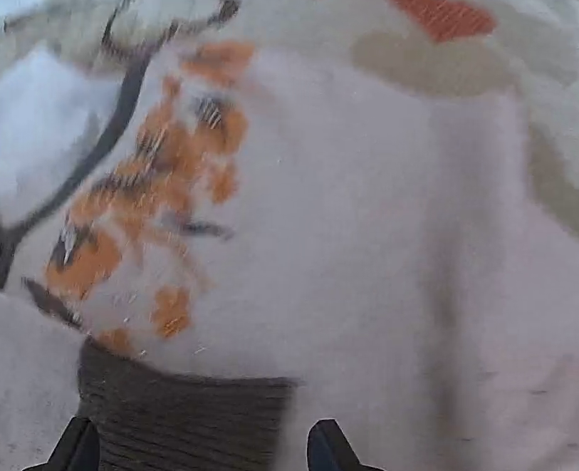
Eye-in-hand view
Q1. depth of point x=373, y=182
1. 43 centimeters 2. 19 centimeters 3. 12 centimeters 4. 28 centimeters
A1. 2

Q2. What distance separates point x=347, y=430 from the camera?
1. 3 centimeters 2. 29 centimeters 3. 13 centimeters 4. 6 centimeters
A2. 3

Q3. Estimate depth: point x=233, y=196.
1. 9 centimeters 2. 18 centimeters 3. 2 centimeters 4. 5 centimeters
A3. 2

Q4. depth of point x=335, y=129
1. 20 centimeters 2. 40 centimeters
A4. 1

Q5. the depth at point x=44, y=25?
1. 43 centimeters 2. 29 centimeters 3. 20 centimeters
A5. 2

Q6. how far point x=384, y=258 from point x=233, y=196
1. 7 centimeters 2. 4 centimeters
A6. 1

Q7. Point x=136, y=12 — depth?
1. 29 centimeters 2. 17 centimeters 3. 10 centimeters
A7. 1

